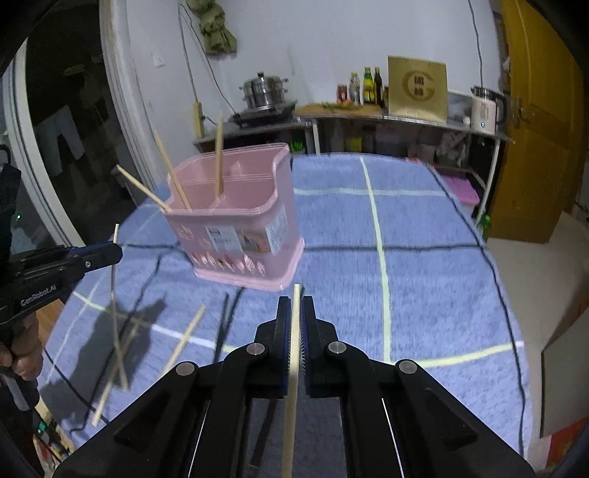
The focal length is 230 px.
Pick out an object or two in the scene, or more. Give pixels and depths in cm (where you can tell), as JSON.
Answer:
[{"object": "kettle", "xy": [486, 110]}, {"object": "pink divided utensil holder", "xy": [239, 228], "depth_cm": 21.4}, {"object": "loose wooden chopstick", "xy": [184, 342], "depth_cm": 22.3}]

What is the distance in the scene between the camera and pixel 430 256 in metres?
0.26

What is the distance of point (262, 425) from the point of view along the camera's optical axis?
0.494 feet

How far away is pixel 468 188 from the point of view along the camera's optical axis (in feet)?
3.43

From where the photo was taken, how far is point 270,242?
8.78 inches

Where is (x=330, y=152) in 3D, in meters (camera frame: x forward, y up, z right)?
(1.367, 0.612, 0.244)

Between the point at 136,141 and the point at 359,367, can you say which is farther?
the point at 136,141

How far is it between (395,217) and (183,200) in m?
0.31

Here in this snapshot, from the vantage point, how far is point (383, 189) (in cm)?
39.5

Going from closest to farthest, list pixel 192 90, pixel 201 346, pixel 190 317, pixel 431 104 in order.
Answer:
1. pixel 201 346
2. pixel 190 317
3. pixel 431 104
4. pixel 192 90

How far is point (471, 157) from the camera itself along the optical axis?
1067 mm

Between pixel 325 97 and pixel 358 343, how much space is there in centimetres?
152.8

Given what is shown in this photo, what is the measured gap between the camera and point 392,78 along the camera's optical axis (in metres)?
0.75

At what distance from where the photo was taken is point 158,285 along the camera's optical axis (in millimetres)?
294

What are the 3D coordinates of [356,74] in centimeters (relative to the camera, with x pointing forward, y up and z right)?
(107.5, 108.4, 39.6)

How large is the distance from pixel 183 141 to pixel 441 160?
1595 millimetres

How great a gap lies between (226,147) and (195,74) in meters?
0.58

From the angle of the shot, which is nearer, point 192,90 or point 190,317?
point 190,317
